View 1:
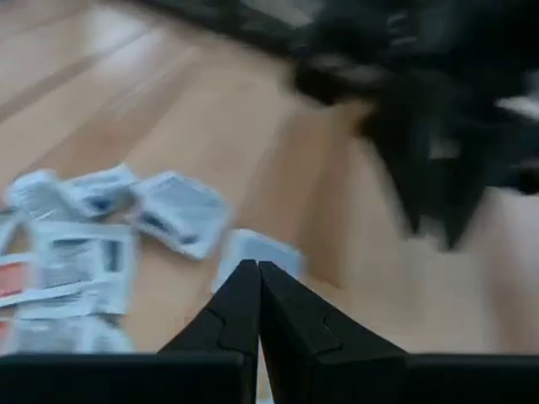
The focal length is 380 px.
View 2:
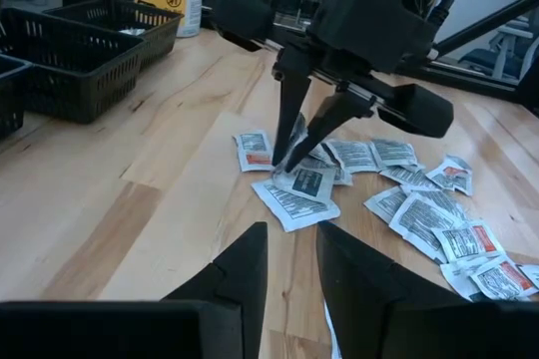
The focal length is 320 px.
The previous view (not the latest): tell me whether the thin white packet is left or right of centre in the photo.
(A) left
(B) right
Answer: A
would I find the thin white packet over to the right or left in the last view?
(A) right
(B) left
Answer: A
